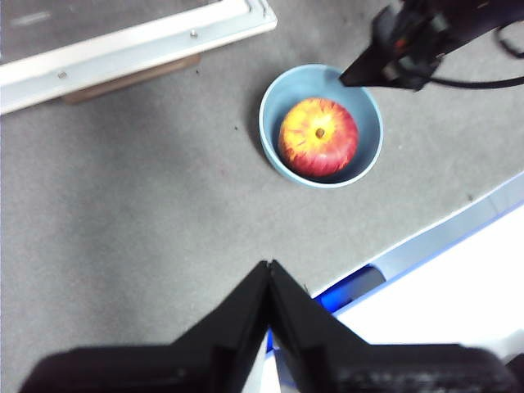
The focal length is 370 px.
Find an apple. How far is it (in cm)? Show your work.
Pixel: (319, 133)
Edge pixels: (314, 176), (323, 98)
Size in pixels = sqrt((323 - 314)^2 + (176 - 98)^2) = 79 px
Real size ≈ 7.1 cm
Distance from the camera = focal length * real size / size in pixels = 370 * 7.1 / 79 = 33.3 cm
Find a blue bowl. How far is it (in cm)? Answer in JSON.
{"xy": [303, 82], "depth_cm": 36.7}
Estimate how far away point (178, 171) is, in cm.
36.3
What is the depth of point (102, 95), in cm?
36.7
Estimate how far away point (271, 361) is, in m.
0.324
